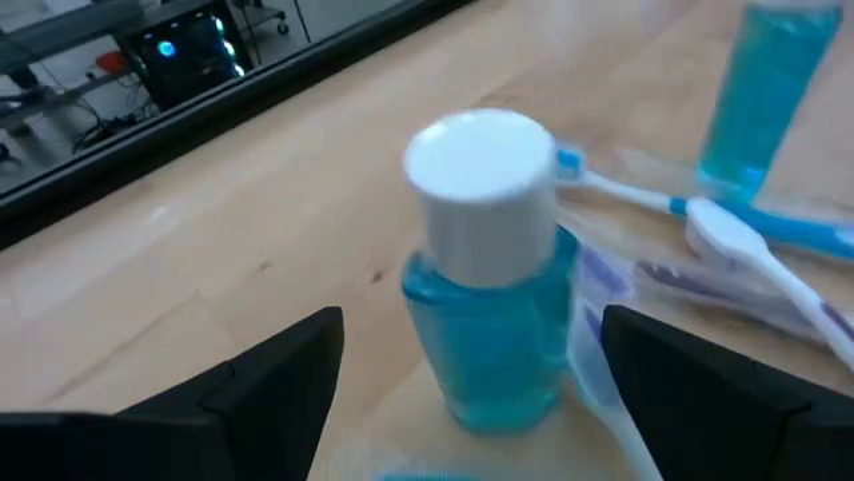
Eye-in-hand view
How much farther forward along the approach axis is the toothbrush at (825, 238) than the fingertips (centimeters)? 3.6cm
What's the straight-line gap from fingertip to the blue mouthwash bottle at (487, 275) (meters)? 0.040m
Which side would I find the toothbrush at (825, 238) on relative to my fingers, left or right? Right
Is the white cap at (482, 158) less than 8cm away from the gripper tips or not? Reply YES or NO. YES
